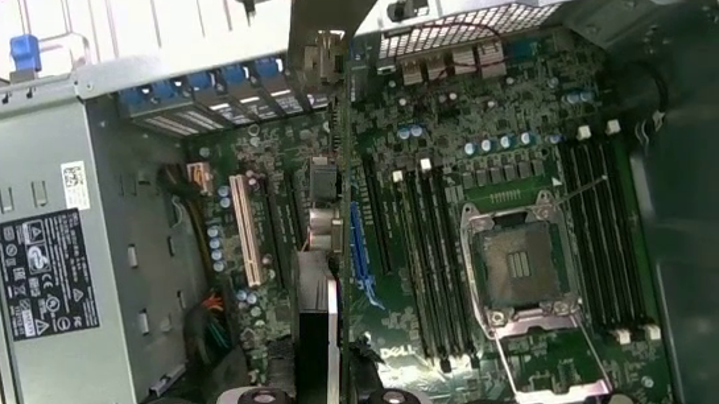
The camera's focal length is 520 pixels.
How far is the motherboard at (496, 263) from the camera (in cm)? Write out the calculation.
Actual span ≈ 30.7 cm
Edge pixels: (236, 314), (641, 235)
Apparent span = √((641 - 236)² + (314 - 235)²) = 413 px
Depth = focal length × actual span / apparent span = 520 × 30.7 / 413 = 38.7 cm
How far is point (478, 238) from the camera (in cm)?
38.8
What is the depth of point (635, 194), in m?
0.375
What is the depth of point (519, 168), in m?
0.383
